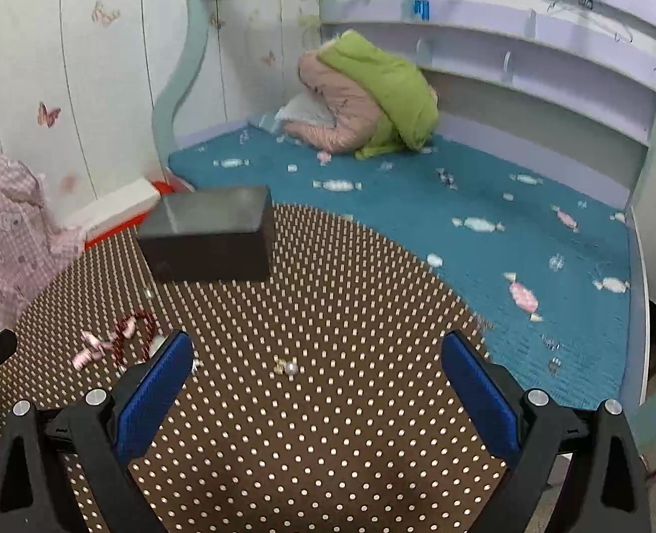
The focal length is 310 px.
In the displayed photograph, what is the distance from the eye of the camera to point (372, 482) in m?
0.18

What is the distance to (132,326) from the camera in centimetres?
26.7

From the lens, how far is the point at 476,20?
3.207 ft

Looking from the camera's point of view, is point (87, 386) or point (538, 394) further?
point (87, 386)

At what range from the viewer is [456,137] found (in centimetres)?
143.2

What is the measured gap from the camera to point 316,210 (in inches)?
17.09

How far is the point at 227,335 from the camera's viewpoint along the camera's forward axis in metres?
0.27

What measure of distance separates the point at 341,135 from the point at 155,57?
97.2cm

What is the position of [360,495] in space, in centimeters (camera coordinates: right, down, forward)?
(2.3, 15.7, 16.9)

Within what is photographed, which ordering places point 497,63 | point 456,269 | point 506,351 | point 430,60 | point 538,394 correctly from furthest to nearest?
point 430,60, point 497,63, point 456,269, point 506,351, point 538,394

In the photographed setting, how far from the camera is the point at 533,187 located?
107.3 cm

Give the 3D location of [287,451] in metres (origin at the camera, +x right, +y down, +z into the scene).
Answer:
(-0.028, 0.135, 0.195)

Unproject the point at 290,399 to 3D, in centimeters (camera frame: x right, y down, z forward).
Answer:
(-2.9, 10.6, 22.9)

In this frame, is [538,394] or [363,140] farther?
[363,140]

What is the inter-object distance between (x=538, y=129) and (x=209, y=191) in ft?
4.74

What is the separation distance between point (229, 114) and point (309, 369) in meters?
1.62

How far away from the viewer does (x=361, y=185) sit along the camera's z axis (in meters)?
1.07

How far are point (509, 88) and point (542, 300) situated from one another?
959 mm

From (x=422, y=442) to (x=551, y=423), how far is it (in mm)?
169

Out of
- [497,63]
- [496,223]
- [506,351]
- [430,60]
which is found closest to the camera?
[506,351]

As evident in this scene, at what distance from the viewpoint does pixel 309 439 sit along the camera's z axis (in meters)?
0.20

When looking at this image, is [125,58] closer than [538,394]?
No

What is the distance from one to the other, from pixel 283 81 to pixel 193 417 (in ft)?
6.10
